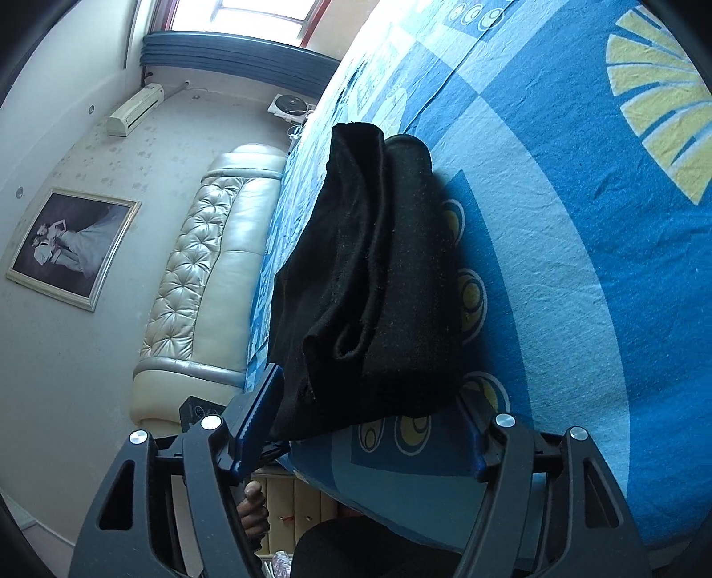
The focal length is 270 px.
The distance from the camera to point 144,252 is 1.280m.
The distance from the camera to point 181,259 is 1.180m.
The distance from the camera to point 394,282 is 0.092m.
